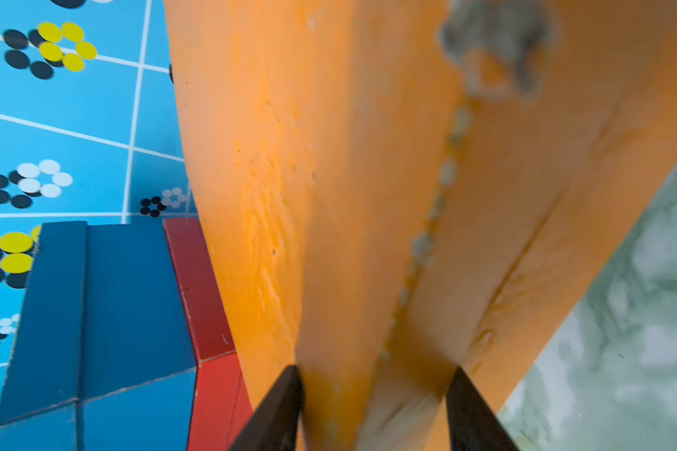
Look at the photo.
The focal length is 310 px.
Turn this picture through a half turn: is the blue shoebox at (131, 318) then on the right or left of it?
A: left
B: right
B
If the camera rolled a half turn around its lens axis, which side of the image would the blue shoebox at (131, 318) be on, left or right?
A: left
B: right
B
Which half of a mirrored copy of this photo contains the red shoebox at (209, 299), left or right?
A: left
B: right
B
